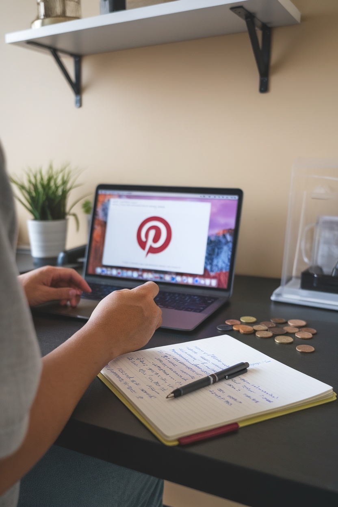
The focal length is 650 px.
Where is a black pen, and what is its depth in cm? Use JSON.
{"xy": [210, 380], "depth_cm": 72.8}
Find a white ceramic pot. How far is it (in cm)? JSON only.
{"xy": [47, 237], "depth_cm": 125.4}
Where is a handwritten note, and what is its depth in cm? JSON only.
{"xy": [215, 398], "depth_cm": 70.3}
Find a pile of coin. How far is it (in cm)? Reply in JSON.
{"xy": [272, 329], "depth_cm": 89.2}
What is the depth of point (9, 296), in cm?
56.9
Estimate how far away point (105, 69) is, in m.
1.297
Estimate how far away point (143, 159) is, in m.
1.293
